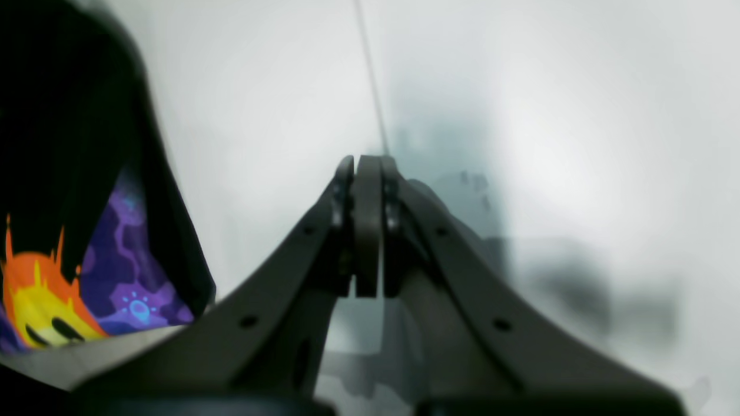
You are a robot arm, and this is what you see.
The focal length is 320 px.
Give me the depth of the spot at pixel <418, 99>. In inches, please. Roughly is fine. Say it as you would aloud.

six inches

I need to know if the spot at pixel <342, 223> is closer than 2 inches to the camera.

no

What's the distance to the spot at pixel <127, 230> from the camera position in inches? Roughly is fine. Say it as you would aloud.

seven inches

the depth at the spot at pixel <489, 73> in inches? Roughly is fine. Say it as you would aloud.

five inches

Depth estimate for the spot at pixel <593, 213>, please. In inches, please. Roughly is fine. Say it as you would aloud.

five inches

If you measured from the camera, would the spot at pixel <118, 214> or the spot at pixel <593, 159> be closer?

the spot at pixel <593, 159>

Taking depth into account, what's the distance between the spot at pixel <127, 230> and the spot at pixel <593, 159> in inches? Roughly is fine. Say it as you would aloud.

nine inches

